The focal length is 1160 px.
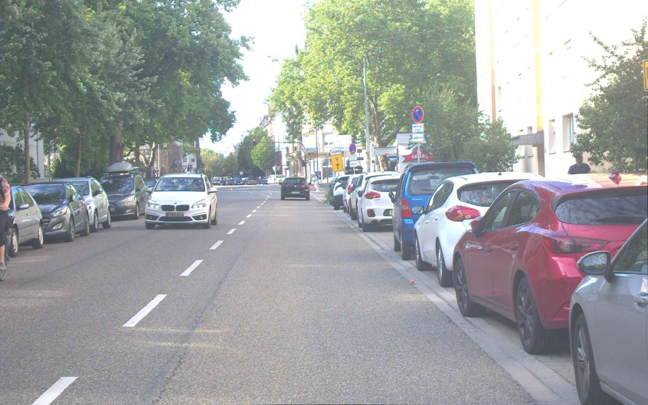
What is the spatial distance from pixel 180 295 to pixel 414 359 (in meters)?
5.59

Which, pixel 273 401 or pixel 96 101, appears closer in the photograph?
pixel 273 401

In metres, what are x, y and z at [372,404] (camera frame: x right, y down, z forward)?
(0.34, 1.38, 7.81)

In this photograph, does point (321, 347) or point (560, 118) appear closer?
point (321, 347)

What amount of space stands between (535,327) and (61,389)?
3.77 metres

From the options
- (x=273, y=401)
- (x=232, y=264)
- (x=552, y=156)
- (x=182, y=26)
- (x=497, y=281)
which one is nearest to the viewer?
(x=273, y=401)

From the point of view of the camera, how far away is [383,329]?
11516 mm

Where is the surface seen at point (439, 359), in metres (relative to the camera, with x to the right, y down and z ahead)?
(0.98, 1.33, 9.61)

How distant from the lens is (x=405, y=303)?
1367 centimetres

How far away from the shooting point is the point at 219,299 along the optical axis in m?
14.3

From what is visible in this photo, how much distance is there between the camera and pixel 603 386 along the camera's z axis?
277 inches

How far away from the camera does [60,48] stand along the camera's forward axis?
44025 mm

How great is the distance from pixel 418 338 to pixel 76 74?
35472 millimetres

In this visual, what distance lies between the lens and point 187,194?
107 feet

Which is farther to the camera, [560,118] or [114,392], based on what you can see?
[560,118]

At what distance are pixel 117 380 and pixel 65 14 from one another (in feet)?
118

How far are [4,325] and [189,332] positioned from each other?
1.95 meters

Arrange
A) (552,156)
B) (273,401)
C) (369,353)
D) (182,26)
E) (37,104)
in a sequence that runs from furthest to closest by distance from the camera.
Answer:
1. (182,26)
2. (552,156)
3. (37,104)
4. (369,353)
5. (273,401)

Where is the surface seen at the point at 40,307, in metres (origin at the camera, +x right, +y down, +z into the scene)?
(-3.24, 1.25, 13.32)

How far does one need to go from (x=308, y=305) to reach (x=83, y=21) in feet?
101

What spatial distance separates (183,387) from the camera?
8.55 metres

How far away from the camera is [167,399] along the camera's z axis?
7.99 meters

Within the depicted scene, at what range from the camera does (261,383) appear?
8607 millimetres
